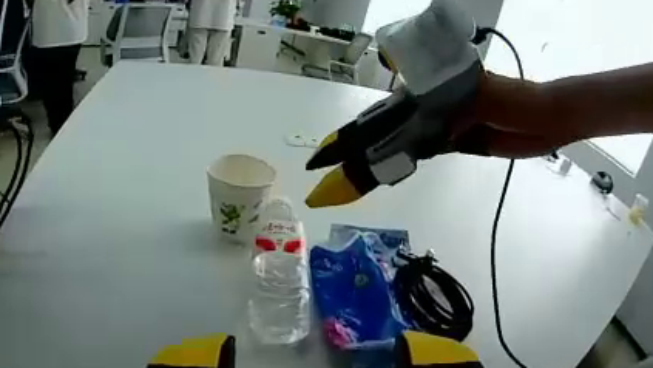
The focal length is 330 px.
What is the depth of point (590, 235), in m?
0.66
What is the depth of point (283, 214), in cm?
36.4
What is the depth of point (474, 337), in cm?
31.0
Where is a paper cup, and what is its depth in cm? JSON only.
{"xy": [232, 212], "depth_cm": 32.7}
